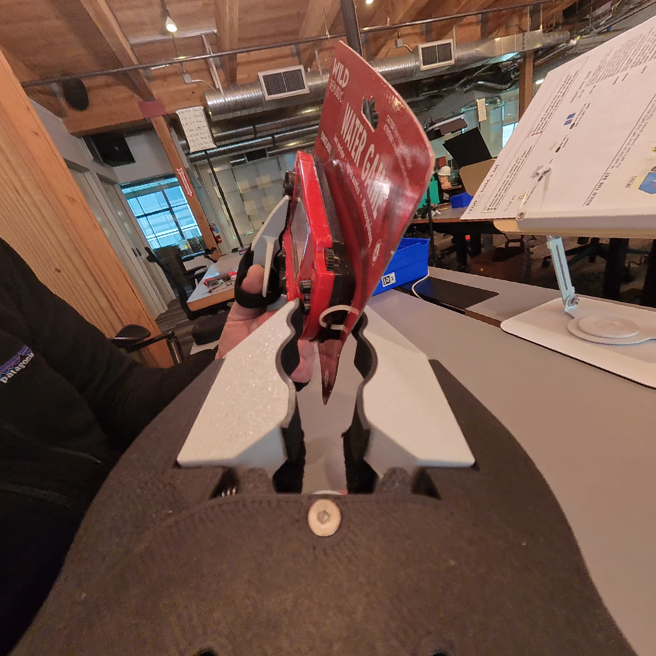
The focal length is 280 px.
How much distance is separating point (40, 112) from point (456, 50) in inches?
241.73

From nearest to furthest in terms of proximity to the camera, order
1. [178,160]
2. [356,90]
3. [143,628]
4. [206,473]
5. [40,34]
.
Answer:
[143,628] < [206,473] < [356,90] < [40,34] < [178,160]

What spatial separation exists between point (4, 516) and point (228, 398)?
0.968 feet

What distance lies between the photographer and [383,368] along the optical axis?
0.291 ft

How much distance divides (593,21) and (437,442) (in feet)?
27.60

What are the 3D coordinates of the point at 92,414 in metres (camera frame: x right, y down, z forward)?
(-0.271, 0.100, 0.317)

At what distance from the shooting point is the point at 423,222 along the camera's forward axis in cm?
250.4

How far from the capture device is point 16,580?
0.21 metres

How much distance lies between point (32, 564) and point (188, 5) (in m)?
5.01

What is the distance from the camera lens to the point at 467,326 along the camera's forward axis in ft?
1.66

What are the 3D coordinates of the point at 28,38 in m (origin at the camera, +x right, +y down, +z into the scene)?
(-3.201, -3.088, 2.938)

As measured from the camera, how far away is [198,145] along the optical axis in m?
2.48

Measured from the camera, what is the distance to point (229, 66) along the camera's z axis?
3.84 meters

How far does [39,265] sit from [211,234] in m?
4.74

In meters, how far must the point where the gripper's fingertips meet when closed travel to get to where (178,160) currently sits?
5.64

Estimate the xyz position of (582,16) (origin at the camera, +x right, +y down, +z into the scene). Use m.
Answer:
(4.434, -5.436, 4.804)

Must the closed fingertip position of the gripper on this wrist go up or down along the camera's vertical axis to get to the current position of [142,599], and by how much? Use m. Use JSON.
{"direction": "down", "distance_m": 0.055}

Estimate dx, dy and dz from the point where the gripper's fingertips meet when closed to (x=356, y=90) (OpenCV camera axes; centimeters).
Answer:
(1.3, -10.0, -2.0)

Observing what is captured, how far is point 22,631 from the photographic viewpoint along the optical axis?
216mm

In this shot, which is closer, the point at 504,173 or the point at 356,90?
the point at 356,90

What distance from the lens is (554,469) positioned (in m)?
0.25

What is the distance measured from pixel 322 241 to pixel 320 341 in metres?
0.05

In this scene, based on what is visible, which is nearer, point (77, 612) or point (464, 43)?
point (77, 612)

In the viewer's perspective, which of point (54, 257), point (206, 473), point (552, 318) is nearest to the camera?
point (206, 473)

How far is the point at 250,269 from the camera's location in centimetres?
24.1

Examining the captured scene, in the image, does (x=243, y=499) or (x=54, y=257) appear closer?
(x=243, y=499)

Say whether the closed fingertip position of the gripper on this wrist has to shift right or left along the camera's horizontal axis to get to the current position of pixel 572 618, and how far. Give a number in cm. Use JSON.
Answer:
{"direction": "right", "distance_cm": 3.4}
